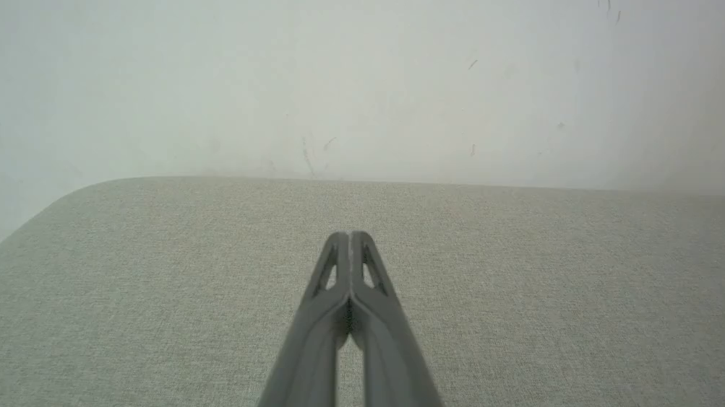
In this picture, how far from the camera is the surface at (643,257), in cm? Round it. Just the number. 32
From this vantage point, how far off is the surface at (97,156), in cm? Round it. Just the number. 58
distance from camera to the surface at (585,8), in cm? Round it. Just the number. 44
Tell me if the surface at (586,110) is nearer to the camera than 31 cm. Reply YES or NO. NO.
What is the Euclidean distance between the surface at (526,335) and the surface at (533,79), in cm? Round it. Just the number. 39
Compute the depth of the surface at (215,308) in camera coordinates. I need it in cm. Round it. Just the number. 26
